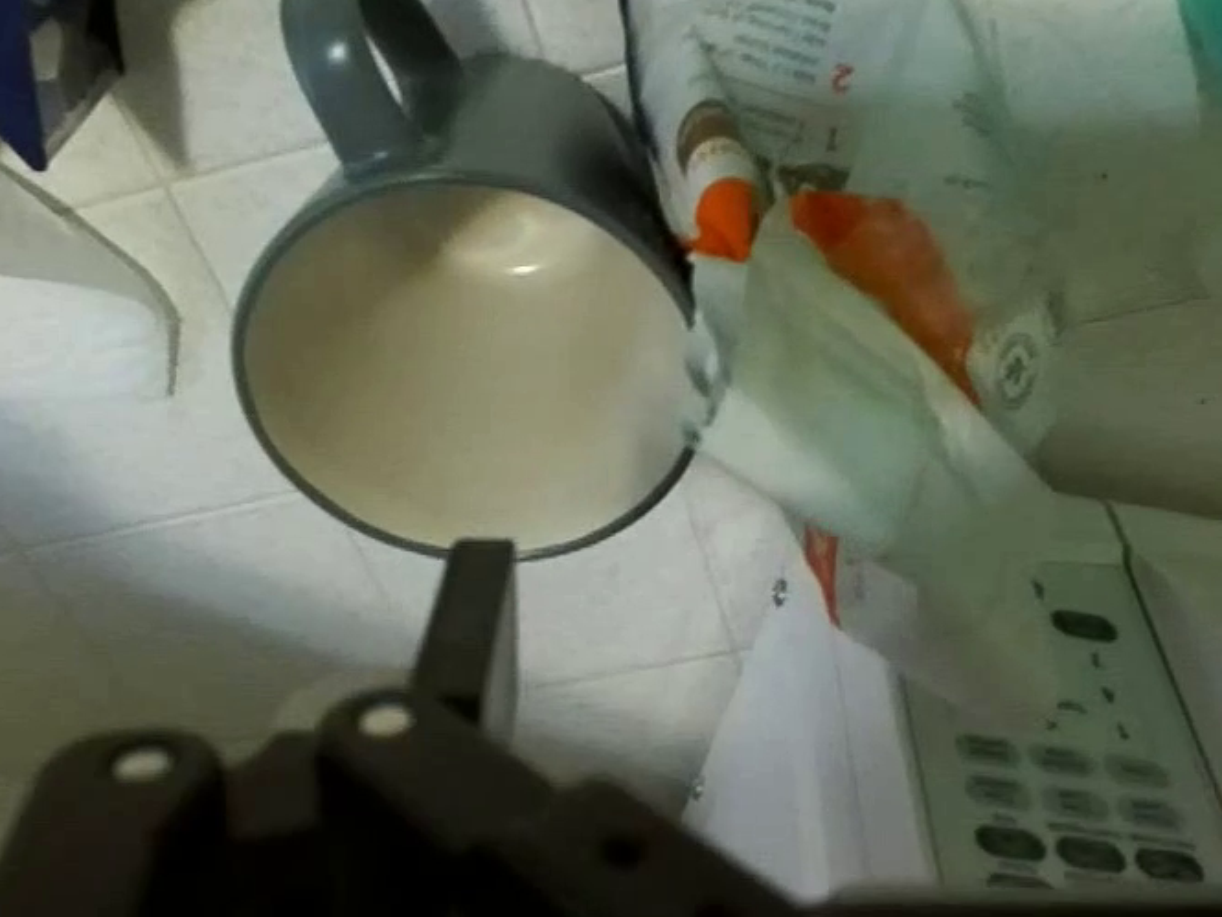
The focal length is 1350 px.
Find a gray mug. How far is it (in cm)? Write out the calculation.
Pixel: (473, 337)
Opposite edges: (443, 553), (516, 55)
Span in the image = √((516 − 443)² + (553 − 55)²) = 503 px
Physical span ≈ 12.0 cm
Depth = focal length × physical span / span in the image = 1350 × 12.0 / 503 = 32.2 cm
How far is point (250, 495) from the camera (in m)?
0.429
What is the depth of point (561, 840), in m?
0.092
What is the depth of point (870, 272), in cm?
23.5
